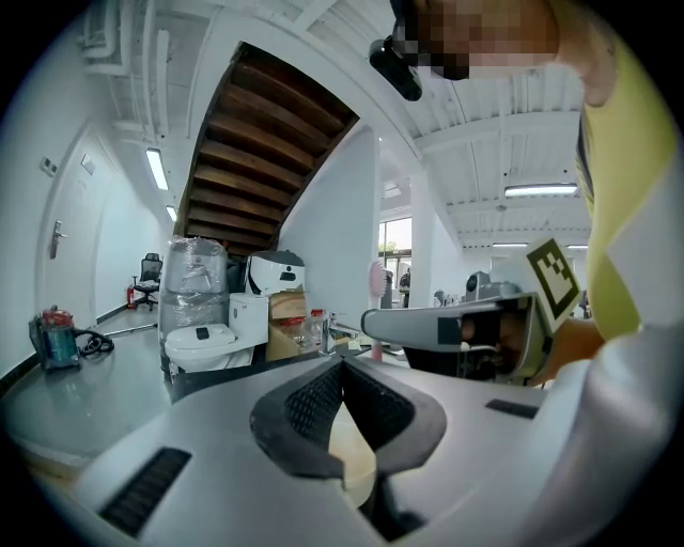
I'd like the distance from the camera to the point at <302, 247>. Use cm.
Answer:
About 190.8 centimetres
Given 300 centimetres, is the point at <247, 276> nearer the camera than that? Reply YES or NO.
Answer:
YES
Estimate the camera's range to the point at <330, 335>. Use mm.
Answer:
About 598 millimetres
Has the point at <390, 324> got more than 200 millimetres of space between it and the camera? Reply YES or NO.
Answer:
NO
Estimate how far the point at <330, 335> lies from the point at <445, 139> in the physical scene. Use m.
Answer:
About 2.220 metres
